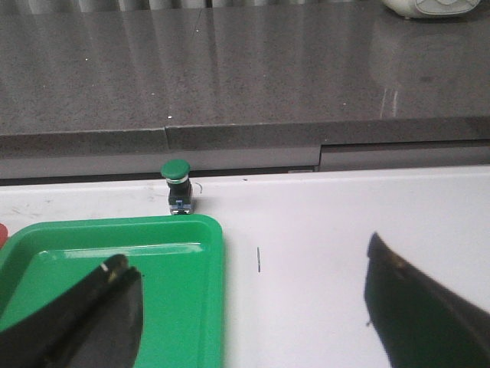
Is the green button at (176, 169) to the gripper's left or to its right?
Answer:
Left for the green button at (176, 169).
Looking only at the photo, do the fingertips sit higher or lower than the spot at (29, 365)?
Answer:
In the photo, the fingertips appear higher than the spot at (29, 365).
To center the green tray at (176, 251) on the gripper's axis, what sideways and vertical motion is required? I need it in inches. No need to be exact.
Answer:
You'd move 3in left and 7in down.
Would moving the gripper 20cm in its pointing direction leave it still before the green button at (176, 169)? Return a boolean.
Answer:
true
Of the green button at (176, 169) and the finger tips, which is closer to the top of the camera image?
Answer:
The green button at (176, 169) is nearer the top of the camera image than the finger tips.
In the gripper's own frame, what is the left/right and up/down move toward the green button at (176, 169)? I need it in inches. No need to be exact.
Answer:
Shift 4in left and 4in down.
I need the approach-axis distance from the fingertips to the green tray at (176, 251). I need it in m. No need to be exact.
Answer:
0.31m ahead.
